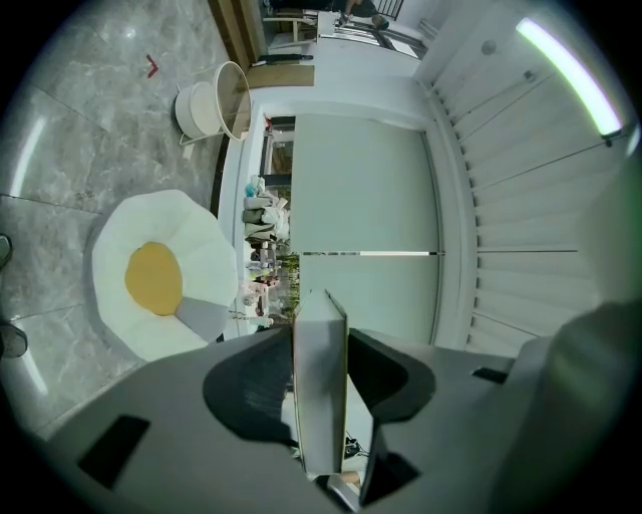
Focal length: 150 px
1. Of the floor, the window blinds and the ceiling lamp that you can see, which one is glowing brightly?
Lamp
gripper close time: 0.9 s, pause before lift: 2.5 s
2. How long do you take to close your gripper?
0.9 s
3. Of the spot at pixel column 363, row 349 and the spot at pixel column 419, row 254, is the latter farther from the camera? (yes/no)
yes
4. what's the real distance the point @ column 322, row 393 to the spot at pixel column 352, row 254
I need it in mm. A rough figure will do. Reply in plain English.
Estimated: 874 mm.
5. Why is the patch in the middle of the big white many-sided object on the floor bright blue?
The patch in the middle isn't blue; it's yellow.
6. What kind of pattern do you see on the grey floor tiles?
Marble-like veining
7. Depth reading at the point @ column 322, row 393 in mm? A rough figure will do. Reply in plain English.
The point @ column 322, row 393 sits about 78 mm away.
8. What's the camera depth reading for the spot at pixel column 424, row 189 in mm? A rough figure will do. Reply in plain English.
Roughly 928 mm.
